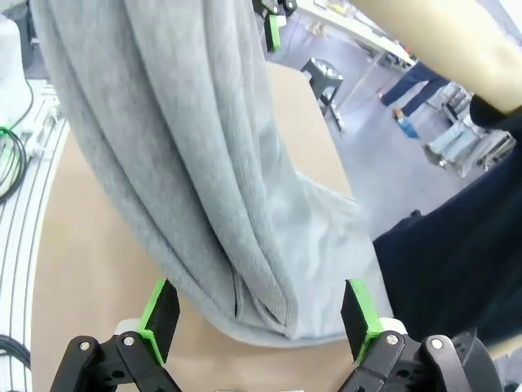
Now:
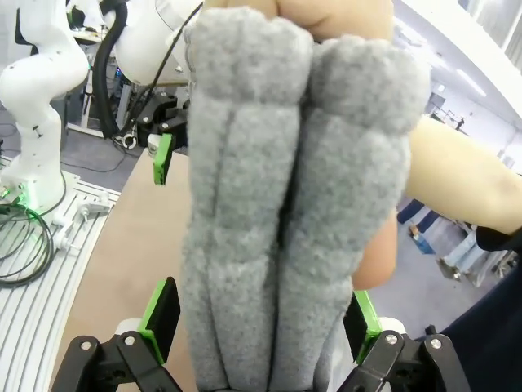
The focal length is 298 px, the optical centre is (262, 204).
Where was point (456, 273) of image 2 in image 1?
[441, 160]
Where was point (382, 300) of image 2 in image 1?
[367, 181]
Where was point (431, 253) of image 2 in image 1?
[415, 138]
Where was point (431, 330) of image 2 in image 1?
[417, 213]
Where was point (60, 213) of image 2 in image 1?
[30, 120]
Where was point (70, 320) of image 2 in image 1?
[46, 222]
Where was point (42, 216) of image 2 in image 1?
[12, 129]
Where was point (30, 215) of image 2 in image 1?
[0, 131]
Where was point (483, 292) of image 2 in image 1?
[468, 183]
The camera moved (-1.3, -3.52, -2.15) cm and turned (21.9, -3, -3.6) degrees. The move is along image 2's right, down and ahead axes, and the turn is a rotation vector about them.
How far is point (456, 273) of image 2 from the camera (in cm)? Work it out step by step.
In image 1: (441, 160)
Lens distortion: too large to triangulate
Estimated depth ≈ 272.3 cm
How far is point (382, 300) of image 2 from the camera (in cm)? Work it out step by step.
In image 1: (367, 181)
Lens distortion: too large to triangulate
Estimated depth ≈ 201.7 cm
